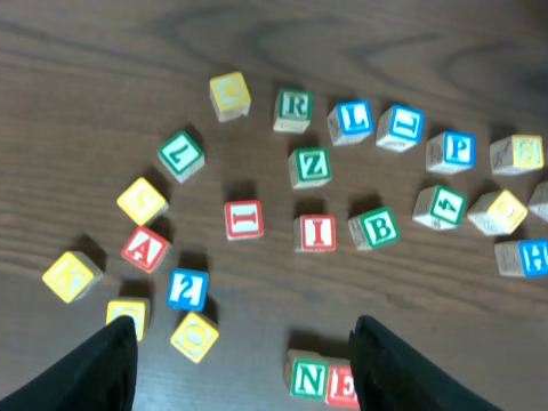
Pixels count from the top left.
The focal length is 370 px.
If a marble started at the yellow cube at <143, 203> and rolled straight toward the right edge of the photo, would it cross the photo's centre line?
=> yes
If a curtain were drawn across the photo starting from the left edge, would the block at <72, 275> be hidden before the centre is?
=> yes
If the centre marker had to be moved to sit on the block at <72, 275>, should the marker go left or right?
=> left
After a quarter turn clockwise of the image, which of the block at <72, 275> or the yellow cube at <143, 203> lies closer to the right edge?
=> the yellow cube
